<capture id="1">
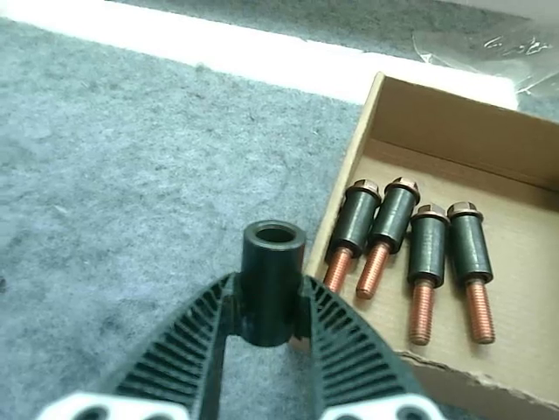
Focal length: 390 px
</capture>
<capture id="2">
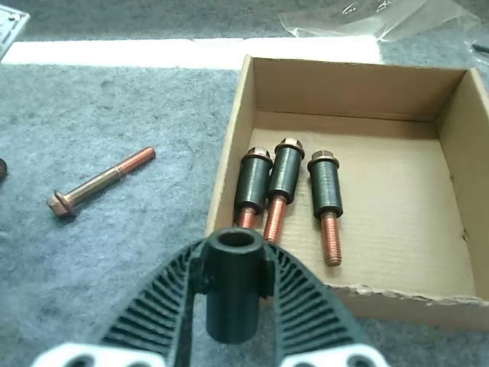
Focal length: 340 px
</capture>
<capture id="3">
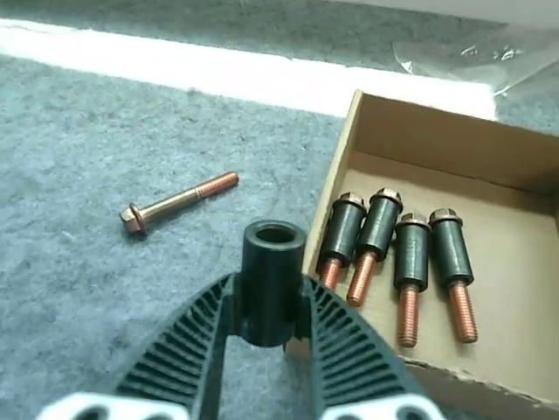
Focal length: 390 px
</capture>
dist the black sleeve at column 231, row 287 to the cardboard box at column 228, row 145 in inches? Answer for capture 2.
Around 3.6 inches.
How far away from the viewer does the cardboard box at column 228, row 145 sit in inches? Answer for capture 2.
Around 7.4 inches.
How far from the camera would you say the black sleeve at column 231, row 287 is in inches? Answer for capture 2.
Around 4.5 inches.
